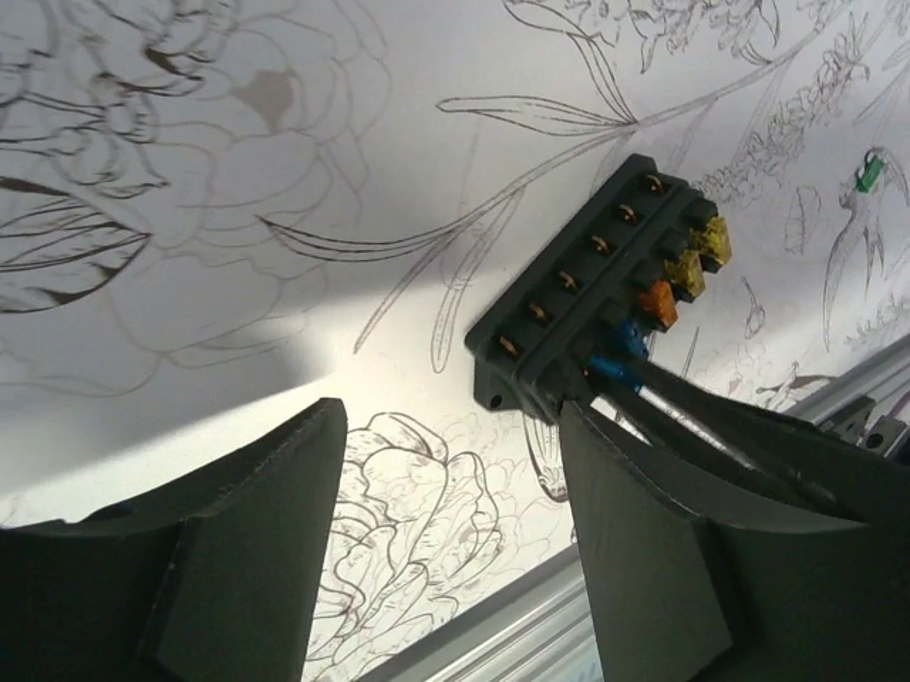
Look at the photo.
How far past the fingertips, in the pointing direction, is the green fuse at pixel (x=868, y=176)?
19.7 centimetres
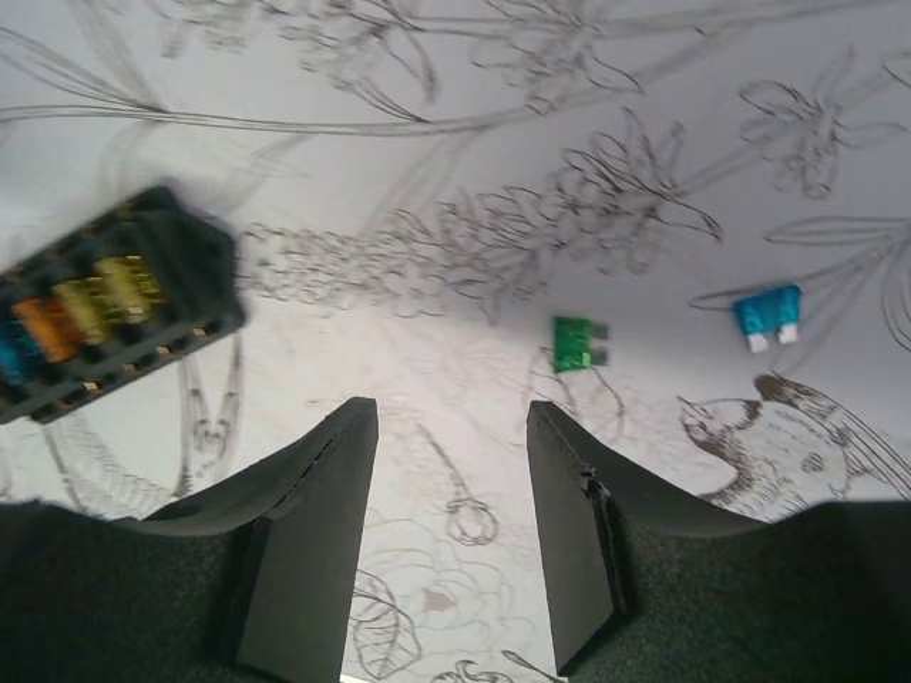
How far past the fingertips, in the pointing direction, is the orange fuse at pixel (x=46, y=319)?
2.8 centimetres
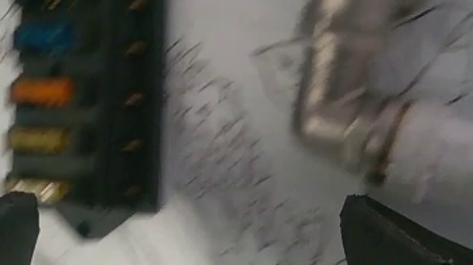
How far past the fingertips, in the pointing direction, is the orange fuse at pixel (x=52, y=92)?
3.4 centimetres
